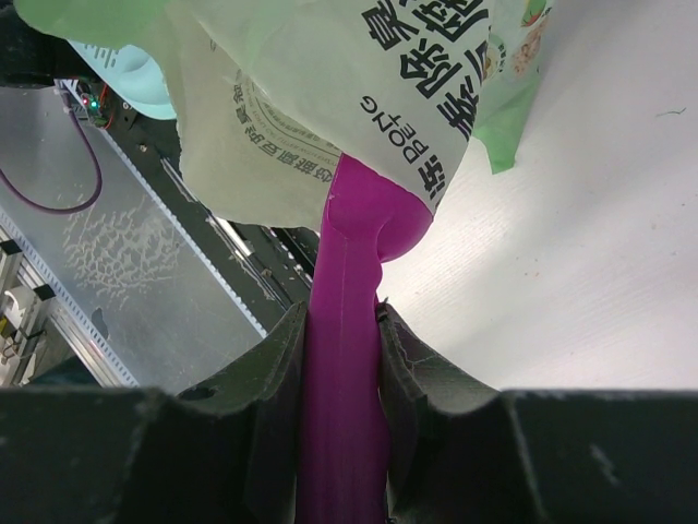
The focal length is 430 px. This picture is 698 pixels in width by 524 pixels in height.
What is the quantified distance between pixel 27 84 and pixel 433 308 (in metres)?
0.495

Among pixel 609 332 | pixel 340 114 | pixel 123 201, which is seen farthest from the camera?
pixel 123 201

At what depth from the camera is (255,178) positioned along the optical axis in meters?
0.226

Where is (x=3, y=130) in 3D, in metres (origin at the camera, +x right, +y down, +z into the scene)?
(-0.565, -0.218, 0.691)

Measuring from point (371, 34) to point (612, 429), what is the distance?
181mm

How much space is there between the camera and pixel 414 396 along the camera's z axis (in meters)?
0.070

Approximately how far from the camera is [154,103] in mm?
384

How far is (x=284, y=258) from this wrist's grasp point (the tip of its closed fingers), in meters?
0.372

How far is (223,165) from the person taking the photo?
21.7cm

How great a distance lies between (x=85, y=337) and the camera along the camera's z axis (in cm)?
80.1

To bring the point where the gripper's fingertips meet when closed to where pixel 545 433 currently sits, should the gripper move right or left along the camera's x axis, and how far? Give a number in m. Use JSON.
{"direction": "right", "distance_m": 0.017}

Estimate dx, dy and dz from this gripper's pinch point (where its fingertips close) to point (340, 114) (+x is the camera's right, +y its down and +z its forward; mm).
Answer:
(-1, -75, 18)

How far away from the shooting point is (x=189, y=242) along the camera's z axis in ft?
1.893

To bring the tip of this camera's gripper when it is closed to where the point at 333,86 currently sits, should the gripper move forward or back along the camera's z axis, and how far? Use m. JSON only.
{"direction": "forward", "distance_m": 0.019}

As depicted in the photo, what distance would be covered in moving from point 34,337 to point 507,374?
934 millimetres

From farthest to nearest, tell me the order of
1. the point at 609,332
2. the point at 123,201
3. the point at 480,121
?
1. the point at 123,201
2. the point at 609,332
3. the point at 480,121

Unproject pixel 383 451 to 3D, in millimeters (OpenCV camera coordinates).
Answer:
(8, 45, 101)

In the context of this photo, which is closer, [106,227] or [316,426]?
[316,426]

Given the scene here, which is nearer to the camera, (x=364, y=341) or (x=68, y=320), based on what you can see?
(x=364, y=341)

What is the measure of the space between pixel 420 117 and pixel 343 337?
10.7 cm

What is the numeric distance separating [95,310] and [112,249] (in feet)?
0.524

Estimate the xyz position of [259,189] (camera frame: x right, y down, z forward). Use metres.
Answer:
(-0.048, -0.040, 0.228)

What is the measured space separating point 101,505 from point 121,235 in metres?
0.694

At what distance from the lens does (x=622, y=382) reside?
1.249 feet

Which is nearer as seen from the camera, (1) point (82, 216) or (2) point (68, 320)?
(1) point (82, 216)

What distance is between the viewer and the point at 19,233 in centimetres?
78.2

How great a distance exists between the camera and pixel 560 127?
1.099ft
